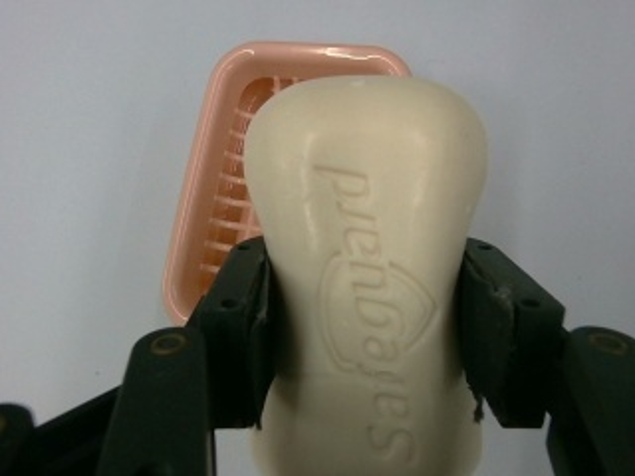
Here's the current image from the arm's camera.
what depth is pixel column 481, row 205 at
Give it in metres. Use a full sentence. The range from the camera to pixel column 481, row 205 is 0.180 metres.
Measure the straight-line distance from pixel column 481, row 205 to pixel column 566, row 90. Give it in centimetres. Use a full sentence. The vector from pixel column 481, row 205 to pixel column 566, row 90 has a length of 6.2 centimetres.
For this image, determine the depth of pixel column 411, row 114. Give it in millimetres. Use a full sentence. Pixel column 411, row 114 lies at roughly 82 millimetres from the camera.
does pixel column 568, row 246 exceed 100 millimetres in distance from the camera Yes
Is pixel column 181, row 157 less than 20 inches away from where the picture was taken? Yes
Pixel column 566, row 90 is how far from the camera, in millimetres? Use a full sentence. In this image, the depth of pixel column 566, row 90 is roughly 181 millimetres.
